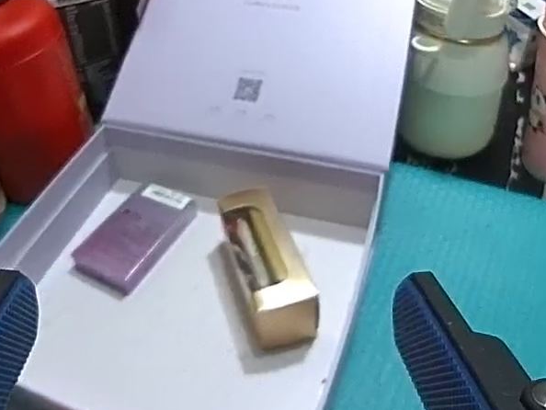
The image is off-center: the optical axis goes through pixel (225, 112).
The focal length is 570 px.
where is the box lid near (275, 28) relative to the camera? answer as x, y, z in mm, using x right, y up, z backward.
(46, 73, -436)

